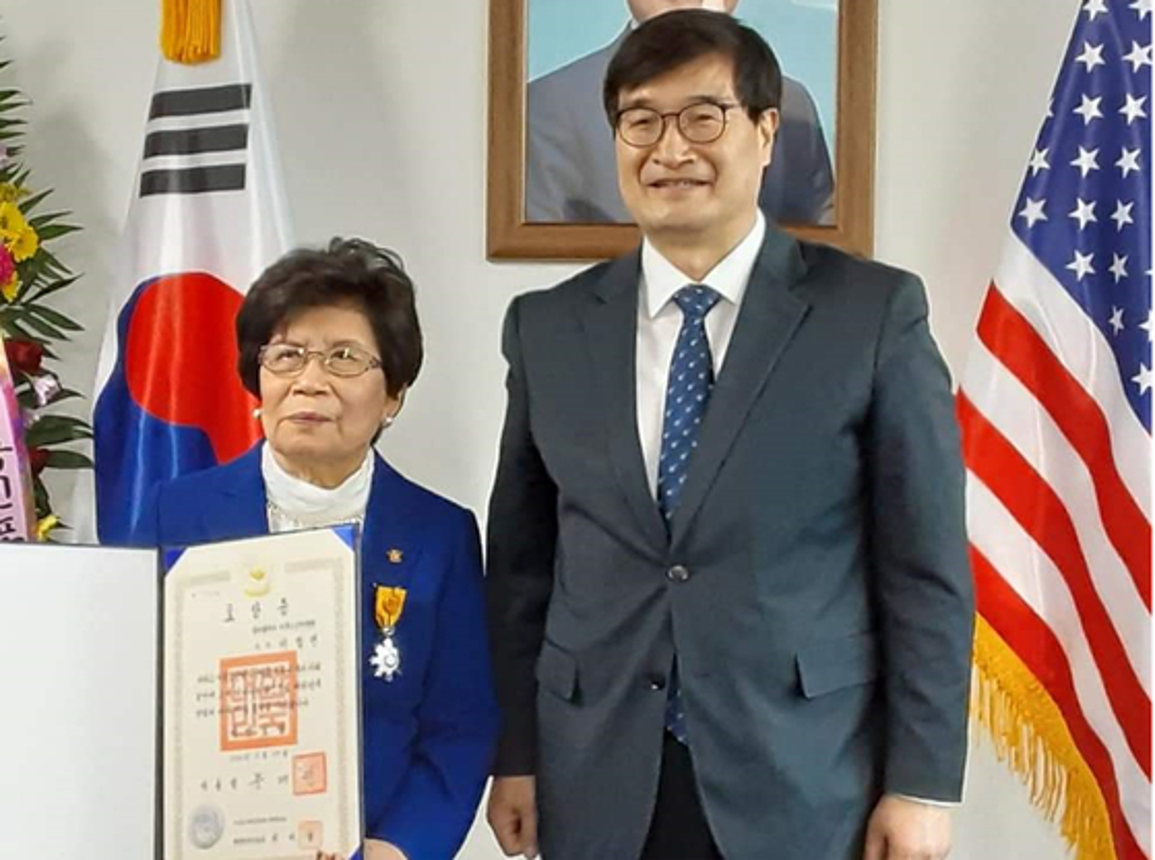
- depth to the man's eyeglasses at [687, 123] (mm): 2422
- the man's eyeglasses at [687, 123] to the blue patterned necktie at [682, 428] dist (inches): 12.8
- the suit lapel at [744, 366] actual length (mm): 342
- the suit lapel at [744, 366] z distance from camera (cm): 238.9
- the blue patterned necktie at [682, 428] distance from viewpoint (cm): 240.3
